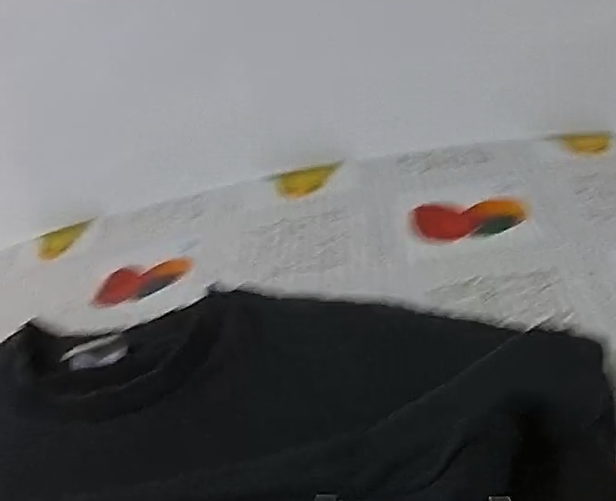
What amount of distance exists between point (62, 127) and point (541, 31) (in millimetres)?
433

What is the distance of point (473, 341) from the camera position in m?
0.27

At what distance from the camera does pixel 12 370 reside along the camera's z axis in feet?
1.16

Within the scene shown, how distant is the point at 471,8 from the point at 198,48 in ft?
0.74

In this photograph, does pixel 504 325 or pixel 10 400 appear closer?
pixel 504 325

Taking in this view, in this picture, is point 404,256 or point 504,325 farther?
point 404,256

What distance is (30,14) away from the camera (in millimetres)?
447

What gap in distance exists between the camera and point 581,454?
0.560 feet

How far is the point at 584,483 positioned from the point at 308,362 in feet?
0.53

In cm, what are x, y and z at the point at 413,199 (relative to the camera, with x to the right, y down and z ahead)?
(7.8, -4.0, 42.7)

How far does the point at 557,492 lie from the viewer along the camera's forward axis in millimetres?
160

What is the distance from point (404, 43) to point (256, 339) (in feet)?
0.94

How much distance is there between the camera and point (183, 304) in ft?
1.26

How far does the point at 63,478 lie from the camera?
26.9 centimetres

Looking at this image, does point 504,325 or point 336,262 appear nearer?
point 504,325

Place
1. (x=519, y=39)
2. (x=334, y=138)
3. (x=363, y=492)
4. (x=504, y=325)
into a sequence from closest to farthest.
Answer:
(x=363, y=492)
(x=504, y=325)
(x=519, y=39)
(x=334, y=138)

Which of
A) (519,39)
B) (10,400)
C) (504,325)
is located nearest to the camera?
(504,325)

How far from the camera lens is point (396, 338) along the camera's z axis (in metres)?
0.29

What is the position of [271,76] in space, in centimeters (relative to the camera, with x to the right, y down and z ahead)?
(-3.5, -15.0, 47.9)

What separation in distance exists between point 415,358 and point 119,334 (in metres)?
0.20

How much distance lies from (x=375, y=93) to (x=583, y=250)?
0.766 feet

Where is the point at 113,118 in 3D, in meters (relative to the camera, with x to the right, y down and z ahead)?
(-0.180, -0.126, 0.500)

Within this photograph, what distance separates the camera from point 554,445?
0.18 m
